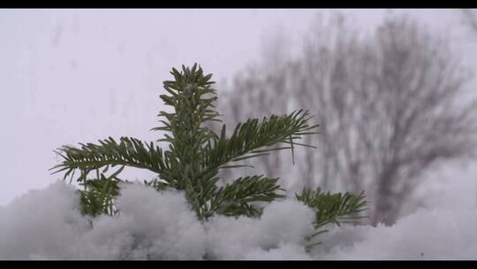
Q1. Is the evergreen sprig at pixel column 201, row 157 more than 30 centimetres from where the picture was taken? Return a boolean.
A1. True

Q2. How much farther off is the pine branch at pixel column 112, row 157 than the spot at column 154, row 226? Give it in centimetres.
A2. Approximately 9.7 centimetres.

Q3. How long would a straight line from the pine branch at pixel column 112, row 157 to the evergreen sprig at pixel column 201, row 157 be? Give it in centimetres.
A3. Approximately 7.8 centimetres.

Q4. How far away from the viewer does the spot at column 110, row 231 sit? Give it in centimetres.
A4. Approximately 40.8 centimetres.

